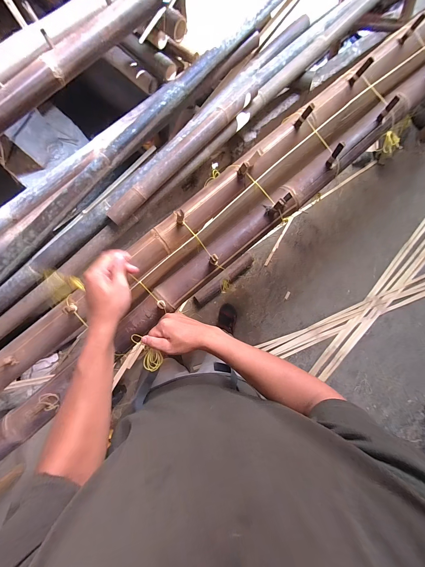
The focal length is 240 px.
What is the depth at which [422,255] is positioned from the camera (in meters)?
1.565

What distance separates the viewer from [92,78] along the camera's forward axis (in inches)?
70.87

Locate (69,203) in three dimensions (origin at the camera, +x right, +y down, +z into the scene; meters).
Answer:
(-0.613, -0.343, 1.015)

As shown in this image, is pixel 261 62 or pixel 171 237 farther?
pixel 261 62

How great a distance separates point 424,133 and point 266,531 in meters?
2.340

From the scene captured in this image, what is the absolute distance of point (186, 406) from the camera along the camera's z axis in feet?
1.328

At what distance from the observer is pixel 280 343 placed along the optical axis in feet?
4.822

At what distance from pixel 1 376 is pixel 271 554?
0.580 metres

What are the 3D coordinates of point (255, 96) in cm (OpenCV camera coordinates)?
(19.4, -84.0, 106.5)

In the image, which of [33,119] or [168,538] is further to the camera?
[33,119]

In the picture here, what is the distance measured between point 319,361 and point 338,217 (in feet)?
3.178

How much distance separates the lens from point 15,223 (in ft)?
3.527

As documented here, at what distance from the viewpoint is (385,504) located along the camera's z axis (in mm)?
196

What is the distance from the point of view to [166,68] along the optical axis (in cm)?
112.6

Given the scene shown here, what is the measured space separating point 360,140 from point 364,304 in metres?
1.239

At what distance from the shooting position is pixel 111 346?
0.387 m

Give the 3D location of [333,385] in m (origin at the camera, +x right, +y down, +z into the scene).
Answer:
(0.758, 0.636, 1.484)

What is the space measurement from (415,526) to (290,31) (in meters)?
1.709

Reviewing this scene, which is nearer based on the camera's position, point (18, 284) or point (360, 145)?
point (360, 145)

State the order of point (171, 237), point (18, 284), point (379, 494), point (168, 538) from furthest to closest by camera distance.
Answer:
point (18, 284) → point (171, 237) → point (379, 494) → point (168, 538)

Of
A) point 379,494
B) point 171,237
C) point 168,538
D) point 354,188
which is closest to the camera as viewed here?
point 168,538

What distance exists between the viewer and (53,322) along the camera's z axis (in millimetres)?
511

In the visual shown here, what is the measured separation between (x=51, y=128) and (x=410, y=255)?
2409mm
